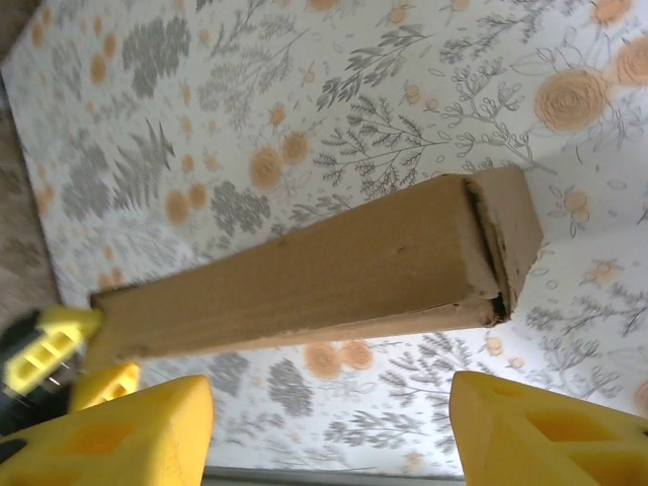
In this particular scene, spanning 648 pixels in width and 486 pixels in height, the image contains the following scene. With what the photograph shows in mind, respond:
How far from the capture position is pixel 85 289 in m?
0.621

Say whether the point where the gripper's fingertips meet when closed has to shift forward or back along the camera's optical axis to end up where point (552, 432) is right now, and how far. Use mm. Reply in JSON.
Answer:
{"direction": "back", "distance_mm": 21}

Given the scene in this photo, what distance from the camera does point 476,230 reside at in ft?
0.451

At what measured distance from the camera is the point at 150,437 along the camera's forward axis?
65 millimetres

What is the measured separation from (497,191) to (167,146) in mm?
415

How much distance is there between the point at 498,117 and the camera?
0.275 metres

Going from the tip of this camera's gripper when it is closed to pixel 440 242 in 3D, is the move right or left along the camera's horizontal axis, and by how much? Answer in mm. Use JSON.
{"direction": "right", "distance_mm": 36}

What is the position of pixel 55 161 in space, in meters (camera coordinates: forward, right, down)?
(0.624, -0.434, -0.129)

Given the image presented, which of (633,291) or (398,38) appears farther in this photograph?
(398,38)

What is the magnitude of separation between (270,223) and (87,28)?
40.6cm

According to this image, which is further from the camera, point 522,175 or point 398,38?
point 398,38

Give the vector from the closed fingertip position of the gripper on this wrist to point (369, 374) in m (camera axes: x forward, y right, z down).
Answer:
(0.265, 0.037, 0.084)

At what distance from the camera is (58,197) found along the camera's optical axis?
634mm

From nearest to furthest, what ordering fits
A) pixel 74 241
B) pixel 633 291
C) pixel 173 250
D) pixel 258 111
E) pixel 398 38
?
1. pixel 633 291
2. pixel 398 38
3. pixel 258 111
4. pixel 173 250
5. pixel 74 241

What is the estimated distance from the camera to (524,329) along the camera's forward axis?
283 millimetres

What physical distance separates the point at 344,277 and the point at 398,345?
8.36 inches

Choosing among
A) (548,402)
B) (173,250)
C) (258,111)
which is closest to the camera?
(548,402)

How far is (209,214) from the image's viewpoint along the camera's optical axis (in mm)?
445

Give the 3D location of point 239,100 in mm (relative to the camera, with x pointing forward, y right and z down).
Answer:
(402, -89, -145)

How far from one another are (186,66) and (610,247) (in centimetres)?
43.4

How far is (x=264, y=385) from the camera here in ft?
1.414

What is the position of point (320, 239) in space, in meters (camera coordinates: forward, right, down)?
(0.164, -0.003, -0.001)

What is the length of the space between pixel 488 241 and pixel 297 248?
0.077 metres

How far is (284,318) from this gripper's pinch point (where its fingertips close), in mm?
68

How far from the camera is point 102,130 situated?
54.1 centimetres

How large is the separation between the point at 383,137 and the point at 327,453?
0.310m

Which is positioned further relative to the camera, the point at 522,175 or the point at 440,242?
the point at 522,175
